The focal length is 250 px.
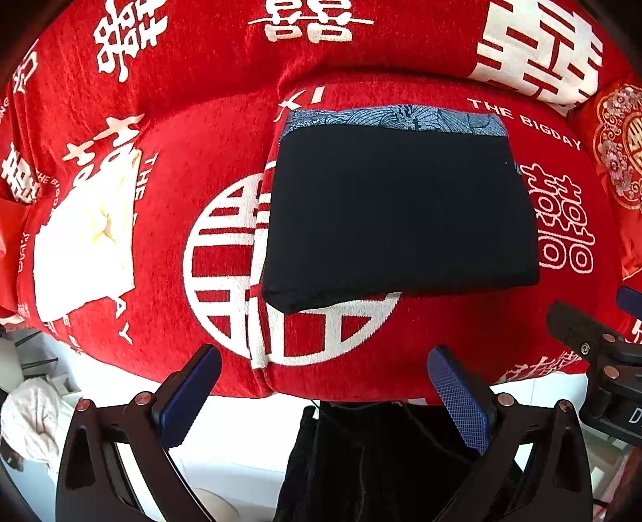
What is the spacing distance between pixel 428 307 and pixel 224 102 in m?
0.474

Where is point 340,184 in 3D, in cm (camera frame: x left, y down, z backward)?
(-1.6, -7.7, -20.5)

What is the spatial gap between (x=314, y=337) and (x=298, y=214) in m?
0.135

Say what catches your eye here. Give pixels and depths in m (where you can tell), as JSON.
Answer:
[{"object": "pants", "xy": [397, 217], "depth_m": 0.196}, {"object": "blue patterned waistband", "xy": [395, 119], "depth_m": 0.205}, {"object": "red sofa", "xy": [209, 133], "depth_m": 0.337}, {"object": "white cloth", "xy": [86, 245]}]

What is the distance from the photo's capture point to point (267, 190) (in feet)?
1.032

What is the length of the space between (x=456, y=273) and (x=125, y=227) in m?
0.461

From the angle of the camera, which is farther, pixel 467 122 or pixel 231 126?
pixel 231 126

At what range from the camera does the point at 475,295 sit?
23.7cm

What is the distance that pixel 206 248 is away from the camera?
0.295 metres

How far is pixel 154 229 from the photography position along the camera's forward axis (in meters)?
0.303

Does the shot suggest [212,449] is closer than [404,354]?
No

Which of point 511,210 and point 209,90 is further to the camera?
point 209,90

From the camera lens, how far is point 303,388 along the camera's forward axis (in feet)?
0.939

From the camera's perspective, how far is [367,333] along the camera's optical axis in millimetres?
254

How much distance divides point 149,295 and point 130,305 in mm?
49

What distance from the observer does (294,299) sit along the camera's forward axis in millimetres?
210

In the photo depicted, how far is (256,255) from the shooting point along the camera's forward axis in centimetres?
29.1

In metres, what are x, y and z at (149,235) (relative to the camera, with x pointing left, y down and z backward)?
(0.258, -0.057, -0.302)
